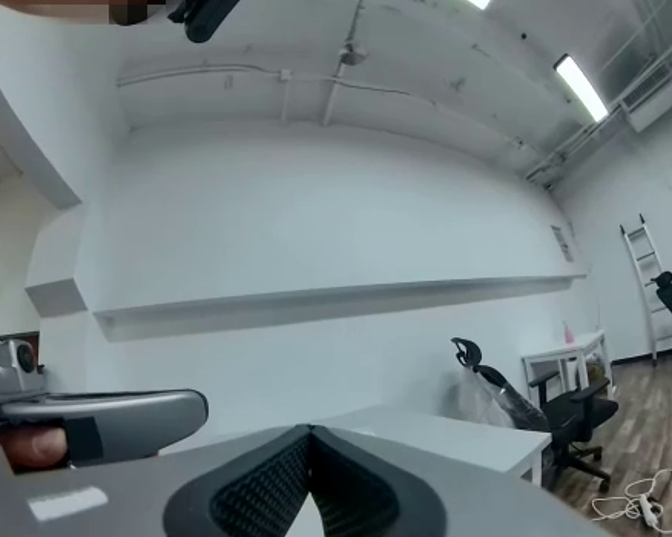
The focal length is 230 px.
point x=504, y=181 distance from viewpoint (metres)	2.71
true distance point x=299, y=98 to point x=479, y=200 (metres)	1.96
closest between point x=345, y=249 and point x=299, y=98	point x=345, y=249
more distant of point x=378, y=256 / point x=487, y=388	point x=378, y=256
